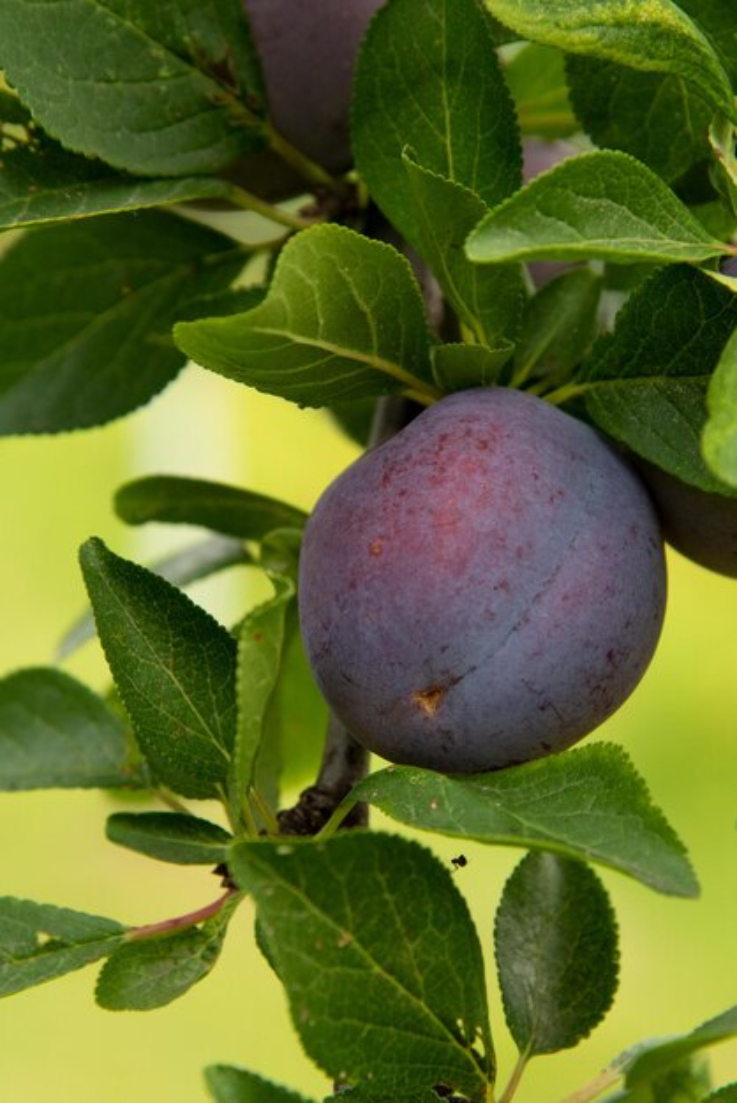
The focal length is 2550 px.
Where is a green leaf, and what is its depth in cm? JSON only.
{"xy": [547, 811], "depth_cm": 31.9}
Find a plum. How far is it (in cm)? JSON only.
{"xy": [480, 585], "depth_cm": 33.3}
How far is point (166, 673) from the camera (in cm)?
34.9
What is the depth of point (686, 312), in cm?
34.0
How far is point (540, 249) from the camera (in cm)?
30.9
